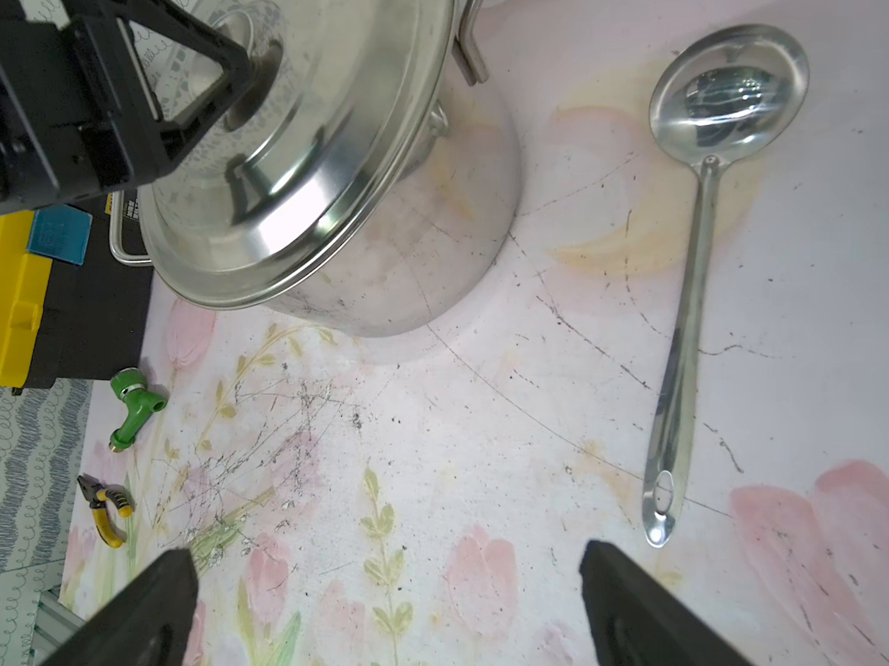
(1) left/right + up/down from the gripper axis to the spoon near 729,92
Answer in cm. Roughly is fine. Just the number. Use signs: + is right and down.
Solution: (20, -9)
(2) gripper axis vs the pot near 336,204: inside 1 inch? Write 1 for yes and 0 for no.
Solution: 0
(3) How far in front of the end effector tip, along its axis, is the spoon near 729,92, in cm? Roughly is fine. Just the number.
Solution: 21
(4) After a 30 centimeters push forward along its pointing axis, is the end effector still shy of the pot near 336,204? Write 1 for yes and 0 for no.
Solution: 0
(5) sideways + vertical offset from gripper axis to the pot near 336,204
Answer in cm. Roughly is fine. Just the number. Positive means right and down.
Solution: (-3, -5)
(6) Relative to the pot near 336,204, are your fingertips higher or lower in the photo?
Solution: lower
